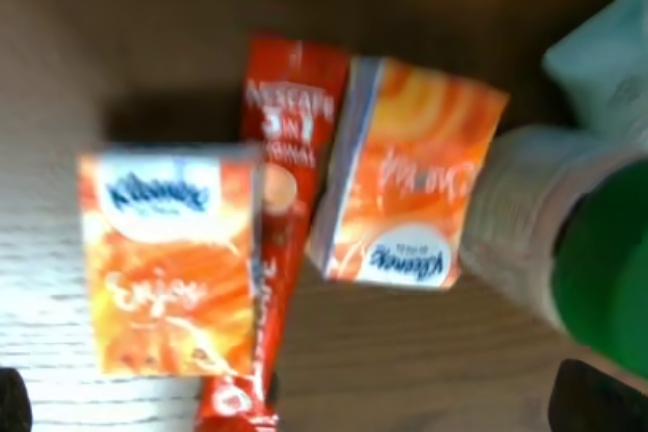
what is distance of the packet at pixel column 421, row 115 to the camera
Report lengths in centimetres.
16.5 centimetres
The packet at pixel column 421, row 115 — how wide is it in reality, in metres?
0.051 metres
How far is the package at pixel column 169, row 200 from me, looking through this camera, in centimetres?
14.0 centimetres
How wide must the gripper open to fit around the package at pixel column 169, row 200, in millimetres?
48 millimetres
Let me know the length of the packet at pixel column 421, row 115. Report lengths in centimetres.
7.1 centimetres
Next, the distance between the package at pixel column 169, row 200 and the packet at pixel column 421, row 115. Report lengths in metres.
0.084 metres
